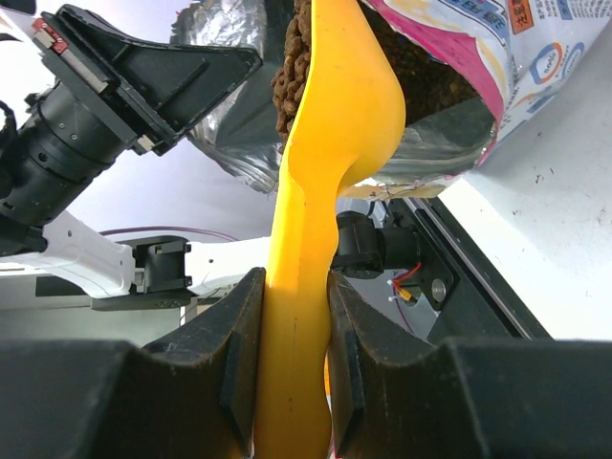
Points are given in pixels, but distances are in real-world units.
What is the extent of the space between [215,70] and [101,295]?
36.5 centimetres

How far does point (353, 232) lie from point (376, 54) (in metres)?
0.37

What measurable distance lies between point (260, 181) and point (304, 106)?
0.13m

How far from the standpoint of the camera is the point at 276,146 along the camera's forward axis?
10.54 inches

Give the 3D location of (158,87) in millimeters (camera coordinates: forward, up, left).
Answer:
(242, 91, 94)

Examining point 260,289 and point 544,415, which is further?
point 260,289

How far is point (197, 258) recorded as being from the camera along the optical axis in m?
0.51

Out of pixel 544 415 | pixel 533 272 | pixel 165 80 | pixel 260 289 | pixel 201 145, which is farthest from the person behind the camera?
pixel 533 272

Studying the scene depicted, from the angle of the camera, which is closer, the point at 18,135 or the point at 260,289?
the point at 260,289

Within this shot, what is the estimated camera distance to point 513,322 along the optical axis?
390mm

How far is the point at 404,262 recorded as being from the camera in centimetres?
54.1

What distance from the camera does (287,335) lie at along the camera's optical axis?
0.11 metres

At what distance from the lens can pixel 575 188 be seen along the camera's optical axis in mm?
319

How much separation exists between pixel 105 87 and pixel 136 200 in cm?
58.3

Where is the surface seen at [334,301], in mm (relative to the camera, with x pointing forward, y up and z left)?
(110, -21, -9)

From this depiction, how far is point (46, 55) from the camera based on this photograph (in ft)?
0.71

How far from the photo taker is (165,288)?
494 millimetres
